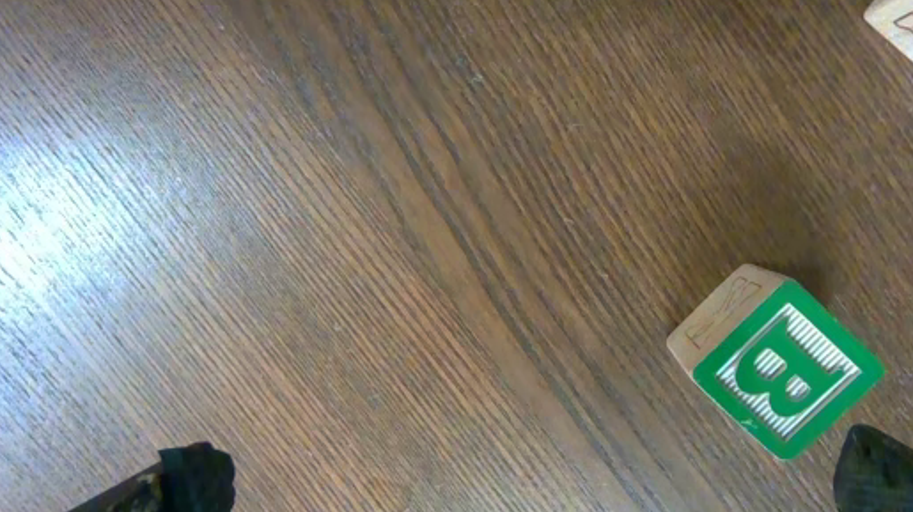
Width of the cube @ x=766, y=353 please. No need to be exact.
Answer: 39 millimetres
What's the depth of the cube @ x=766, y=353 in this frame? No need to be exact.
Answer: 122 millimetres
